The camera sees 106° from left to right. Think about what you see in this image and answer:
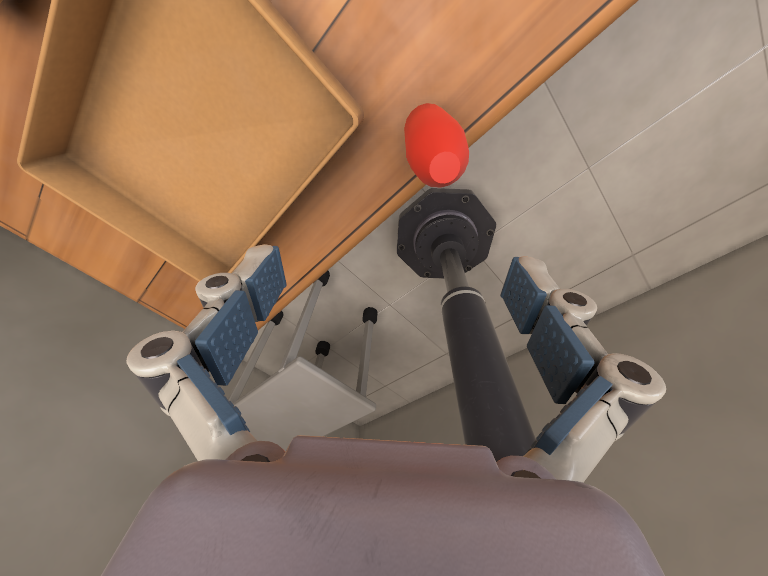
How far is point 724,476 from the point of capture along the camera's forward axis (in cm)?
81.0

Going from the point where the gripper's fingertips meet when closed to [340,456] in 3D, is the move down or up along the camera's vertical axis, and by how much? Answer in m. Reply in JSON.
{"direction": "down", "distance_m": 0.039}

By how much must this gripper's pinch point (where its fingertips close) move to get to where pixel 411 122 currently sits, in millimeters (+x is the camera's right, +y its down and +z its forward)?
(17, -123, 92)

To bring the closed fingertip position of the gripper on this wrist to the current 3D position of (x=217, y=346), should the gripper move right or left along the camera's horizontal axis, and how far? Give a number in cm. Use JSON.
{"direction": "left", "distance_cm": 5.7}

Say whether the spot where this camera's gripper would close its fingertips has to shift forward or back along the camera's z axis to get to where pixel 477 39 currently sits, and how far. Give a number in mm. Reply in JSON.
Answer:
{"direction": "forward", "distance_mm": 102}

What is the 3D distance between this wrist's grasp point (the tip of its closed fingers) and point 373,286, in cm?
115.8

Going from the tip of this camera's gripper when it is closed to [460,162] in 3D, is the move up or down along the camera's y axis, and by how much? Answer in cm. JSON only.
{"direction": "up", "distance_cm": 6.5}

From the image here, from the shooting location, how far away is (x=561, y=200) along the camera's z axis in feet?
3.393

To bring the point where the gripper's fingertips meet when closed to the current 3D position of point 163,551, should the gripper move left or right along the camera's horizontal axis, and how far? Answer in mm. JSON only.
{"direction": "left", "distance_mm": 33}

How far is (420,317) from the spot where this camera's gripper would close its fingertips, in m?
1.276

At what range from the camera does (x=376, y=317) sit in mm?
1344

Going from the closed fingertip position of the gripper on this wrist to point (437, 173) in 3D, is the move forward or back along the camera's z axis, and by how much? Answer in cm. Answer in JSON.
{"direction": "forward", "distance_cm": 3.4}

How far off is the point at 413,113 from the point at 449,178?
0.389 ft

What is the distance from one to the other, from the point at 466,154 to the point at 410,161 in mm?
39

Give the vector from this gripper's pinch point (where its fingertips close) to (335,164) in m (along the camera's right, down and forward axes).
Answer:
(-0.056, -0.122, 0.167)

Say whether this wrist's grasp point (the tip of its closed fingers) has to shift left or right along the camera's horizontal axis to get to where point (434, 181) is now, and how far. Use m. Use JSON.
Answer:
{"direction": "right", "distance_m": 0.026}

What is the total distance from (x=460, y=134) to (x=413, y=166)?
33 millimetres

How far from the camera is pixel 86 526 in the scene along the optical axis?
0.937m

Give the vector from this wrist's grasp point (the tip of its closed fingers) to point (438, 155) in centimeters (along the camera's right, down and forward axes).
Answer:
(2.7, -6.8, 2.8)

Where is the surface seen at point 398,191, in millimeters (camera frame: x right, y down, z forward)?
(16, -106, 320)
